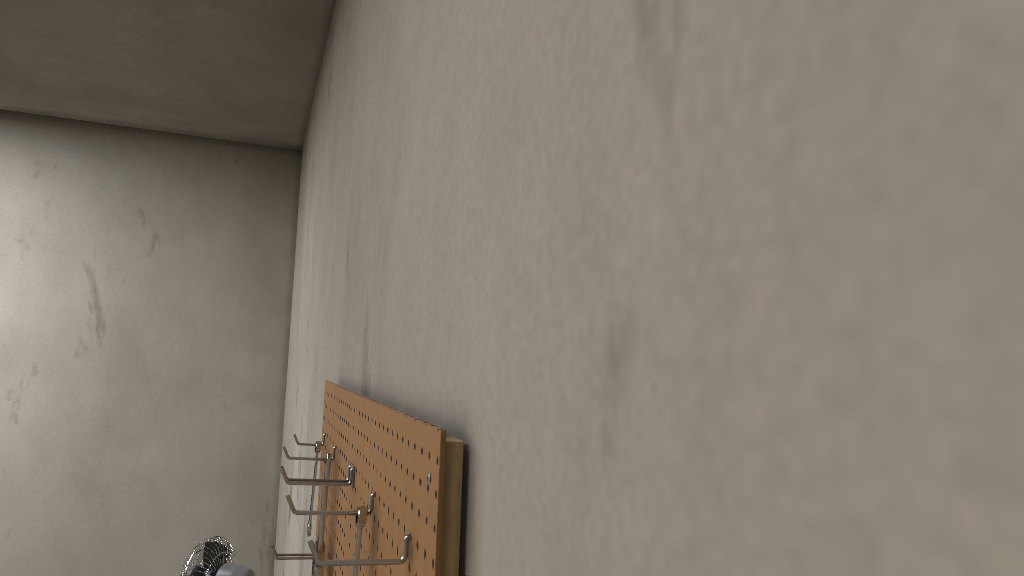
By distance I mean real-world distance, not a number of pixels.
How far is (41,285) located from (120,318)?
367 millimetres

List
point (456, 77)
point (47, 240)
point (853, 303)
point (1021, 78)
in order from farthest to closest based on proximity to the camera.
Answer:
1. point (47, 240)
2. point (456, 77)
3. point (853, 303)
4. point (1021, 78)

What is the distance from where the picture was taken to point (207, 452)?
10.807ft

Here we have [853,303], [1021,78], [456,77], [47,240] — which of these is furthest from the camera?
[47,240]

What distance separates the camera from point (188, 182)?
11.067 feet

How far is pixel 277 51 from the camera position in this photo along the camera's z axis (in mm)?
2418

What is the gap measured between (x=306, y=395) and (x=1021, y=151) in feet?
6.98

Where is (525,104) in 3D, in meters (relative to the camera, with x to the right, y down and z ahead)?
(0.009, -0.124, 0.440)

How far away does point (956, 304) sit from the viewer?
15.9 cm

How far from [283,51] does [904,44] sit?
8.419ft

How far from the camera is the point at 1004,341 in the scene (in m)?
0.15

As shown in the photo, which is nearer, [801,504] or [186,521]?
[801,504]

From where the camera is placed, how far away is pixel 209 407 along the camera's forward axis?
331.5cm

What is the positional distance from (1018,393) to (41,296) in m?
3.77

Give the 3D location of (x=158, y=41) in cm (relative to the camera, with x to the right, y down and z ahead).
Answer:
(-128.4, -89.5, 236.9)

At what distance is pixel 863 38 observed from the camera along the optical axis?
0.620 feet

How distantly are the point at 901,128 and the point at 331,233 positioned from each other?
160.4 centimetres

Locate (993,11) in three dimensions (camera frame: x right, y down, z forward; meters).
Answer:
(0.114, -0.066, 0.155)

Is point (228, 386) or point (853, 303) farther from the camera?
point (228, 386)

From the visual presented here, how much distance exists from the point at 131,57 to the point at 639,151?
2804 millimetres

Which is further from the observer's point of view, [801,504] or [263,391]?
[263,391]

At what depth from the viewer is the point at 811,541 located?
19.4 centimetres

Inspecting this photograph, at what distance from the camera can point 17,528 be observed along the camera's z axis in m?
2.98
